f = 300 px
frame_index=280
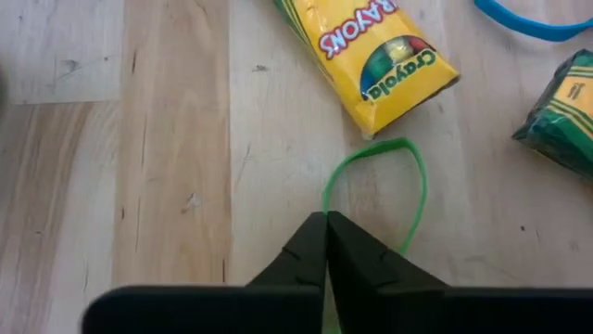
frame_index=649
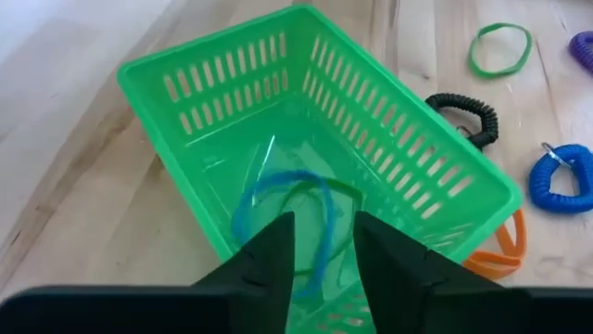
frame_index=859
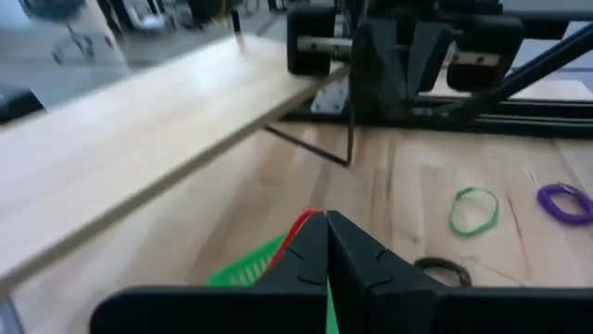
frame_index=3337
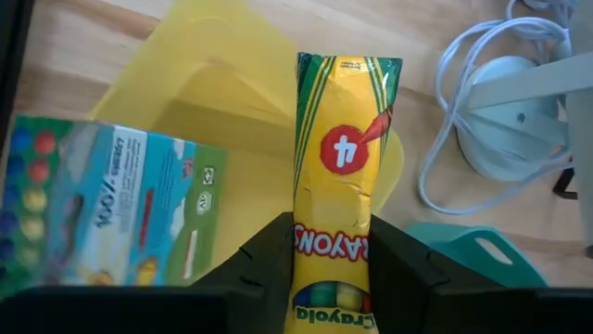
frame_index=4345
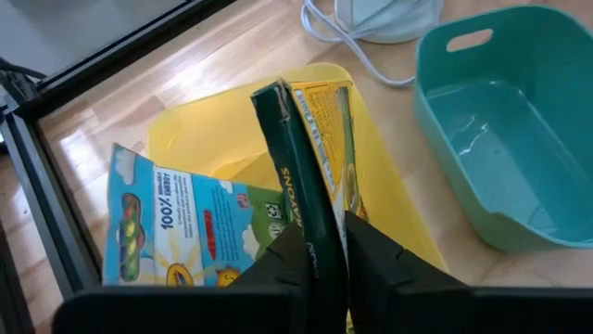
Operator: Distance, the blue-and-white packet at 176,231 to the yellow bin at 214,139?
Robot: They're about 4.8 in apart.
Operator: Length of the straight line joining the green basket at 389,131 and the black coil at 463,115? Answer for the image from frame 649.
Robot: Just about 3.6 in.
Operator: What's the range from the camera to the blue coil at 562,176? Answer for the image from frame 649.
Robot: Looks like 7.7 in.
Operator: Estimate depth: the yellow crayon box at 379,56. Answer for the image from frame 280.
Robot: The depth is 3.8 in.
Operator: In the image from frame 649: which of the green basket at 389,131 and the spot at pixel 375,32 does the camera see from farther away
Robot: The spot at pixel 375,32 lies farther out.
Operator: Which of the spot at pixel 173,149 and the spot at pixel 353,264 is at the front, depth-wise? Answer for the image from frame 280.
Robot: I'd say the spot at pixel 353,264.
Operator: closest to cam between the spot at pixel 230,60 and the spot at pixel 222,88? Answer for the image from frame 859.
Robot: The spot at pixel 222,88 sits closer.
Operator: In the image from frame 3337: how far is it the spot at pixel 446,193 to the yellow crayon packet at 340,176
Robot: Close to 7.6 in.
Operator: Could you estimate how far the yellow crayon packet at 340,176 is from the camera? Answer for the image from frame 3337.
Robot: Depth: 3.2 in.
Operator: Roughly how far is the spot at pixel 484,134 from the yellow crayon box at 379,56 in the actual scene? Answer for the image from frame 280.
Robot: About 2.1 in apart.
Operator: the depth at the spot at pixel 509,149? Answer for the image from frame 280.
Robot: Its depth is about 4.4 in.
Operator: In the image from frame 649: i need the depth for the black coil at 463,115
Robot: It's 8.5 in away.
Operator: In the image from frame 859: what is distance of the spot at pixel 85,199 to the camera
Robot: It's 7.6 in away.
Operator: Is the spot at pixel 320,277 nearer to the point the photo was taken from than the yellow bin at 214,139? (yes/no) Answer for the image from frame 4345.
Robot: Yes
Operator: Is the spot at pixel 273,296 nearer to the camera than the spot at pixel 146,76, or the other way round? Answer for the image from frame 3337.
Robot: Going with the spot at pixel 273,296.
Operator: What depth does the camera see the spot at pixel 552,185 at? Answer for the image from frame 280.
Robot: Its depth is about 4.3 in.
